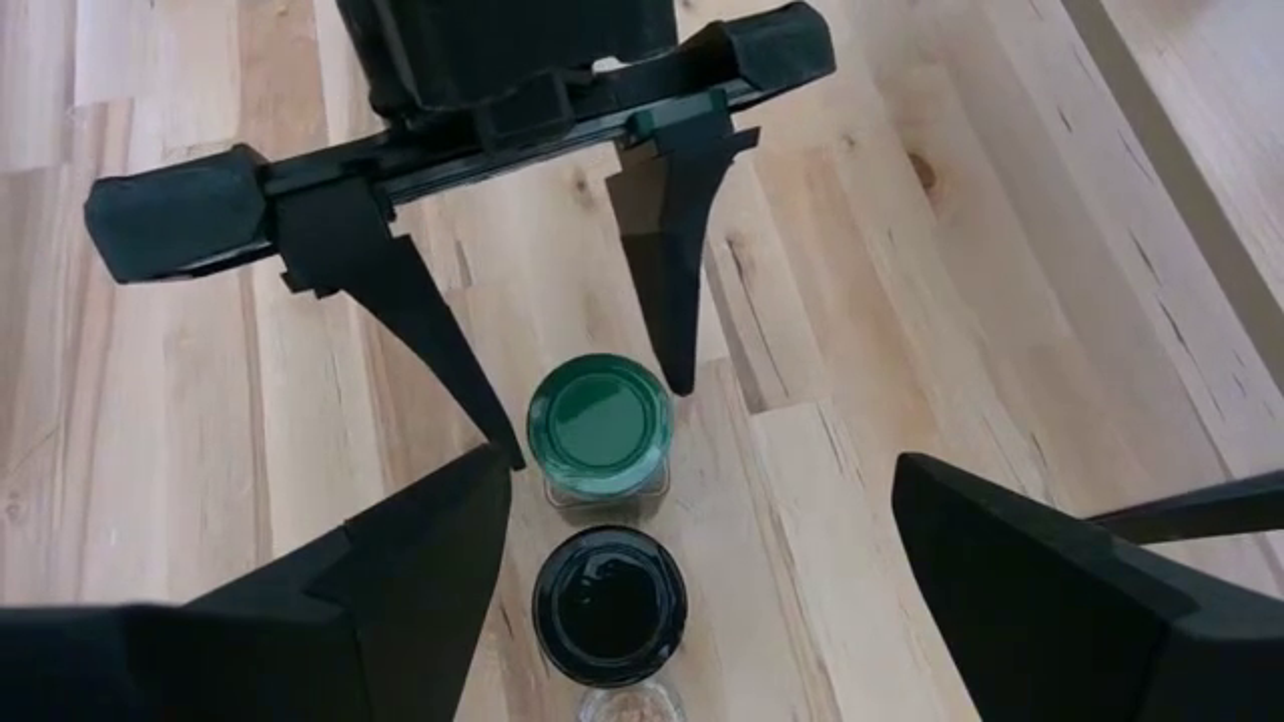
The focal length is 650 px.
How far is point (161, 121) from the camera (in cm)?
35.2
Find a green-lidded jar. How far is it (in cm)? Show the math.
Location: (598, 418)
Opposite edges: (599, 355), (599, 502)
Size in the image = 502 − 355 = 147 px
True size ≈ 4.5 cm
Depth = focal length × true size ÷ size in the image = 650 × 4.5 ÷ 147 = 19.9 cm
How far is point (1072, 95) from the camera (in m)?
0.382
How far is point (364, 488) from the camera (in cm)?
29.3
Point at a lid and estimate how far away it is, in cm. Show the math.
Location: (608, 604)
Opposite edges: (532, 606), (685, 606)
Size in the image = 685 − 532 = 153 px
True size ≈ 4.3 cm
Depth = focal length × true size ÷ size in the image = 650 × 4.3 ÷ 153 = 18.3 cm
